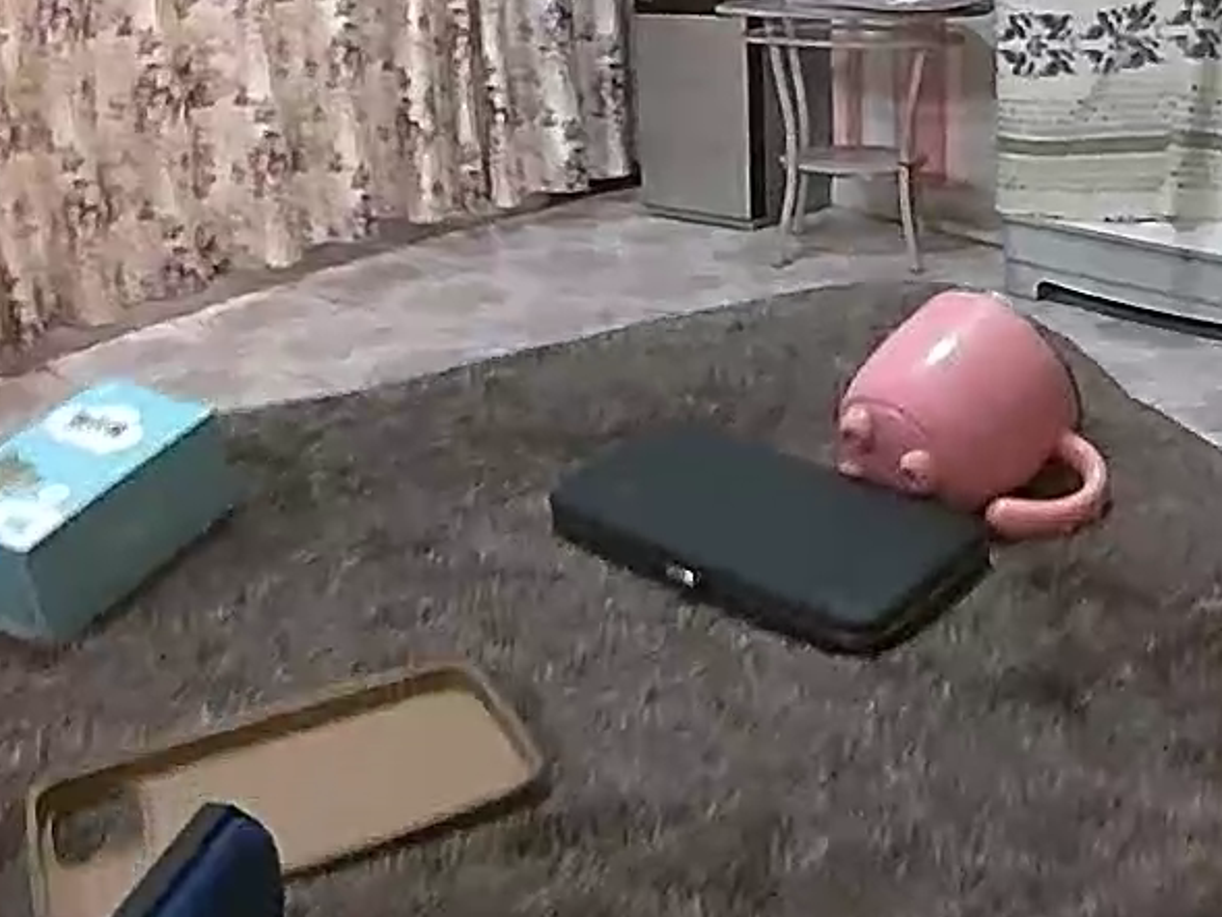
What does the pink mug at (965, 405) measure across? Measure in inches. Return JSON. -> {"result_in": 3.8}
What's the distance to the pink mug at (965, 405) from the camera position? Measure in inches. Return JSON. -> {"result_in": 18.0}
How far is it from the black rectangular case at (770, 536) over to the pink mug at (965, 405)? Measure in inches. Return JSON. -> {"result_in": 3.3}
